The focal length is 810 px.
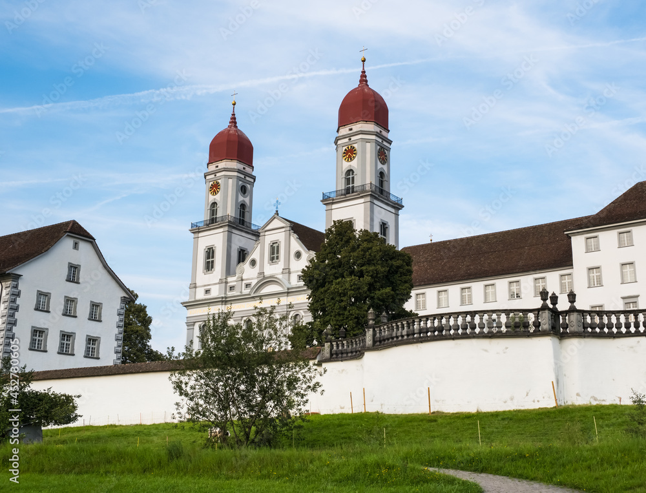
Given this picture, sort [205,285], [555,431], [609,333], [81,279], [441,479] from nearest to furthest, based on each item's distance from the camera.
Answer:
1. [441,479]
2. [555,431]
3. [609,333]
4. [81,279]
5. [205,285]

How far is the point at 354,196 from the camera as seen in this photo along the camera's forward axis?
68.6 meters

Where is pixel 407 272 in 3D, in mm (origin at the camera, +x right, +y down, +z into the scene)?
(4669, 1420, 44656)

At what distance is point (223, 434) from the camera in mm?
21641

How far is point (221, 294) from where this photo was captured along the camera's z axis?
75125 mm

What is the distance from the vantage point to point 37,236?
50281 mm

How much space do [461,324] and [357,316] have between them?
49.1 ft

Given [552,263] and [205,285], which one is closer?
[552,263]

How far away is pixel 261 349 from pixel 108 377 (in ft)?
48.0

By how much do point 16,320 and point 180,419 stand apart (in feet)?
63.9

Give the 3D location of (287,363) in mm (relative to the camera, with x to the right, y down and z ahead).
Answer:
(-987, 3220, 22375)

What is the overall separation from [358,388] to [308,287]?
16.1 m

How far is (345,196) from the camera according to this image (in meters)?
69.2

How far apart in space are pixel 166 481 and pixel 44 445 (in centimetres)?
692

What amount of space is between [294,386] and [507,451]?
6729 millimetres

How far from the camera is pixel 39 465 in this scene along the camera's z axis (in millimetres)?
19578

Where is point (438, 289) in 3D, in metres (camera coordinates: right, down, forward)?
(8.42, 3.11, 59.34)

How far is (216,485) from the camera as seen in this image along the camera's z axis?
15.8m

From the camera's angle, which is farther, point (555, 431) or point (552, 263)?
point (552, 263)

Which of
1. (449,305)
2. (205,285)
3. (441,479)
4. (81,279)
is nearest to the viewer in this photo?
(441,479)

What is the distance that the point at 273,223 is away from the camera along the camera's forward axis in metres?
73.4

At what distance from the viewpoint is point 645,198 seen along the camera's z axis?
48.8 meters
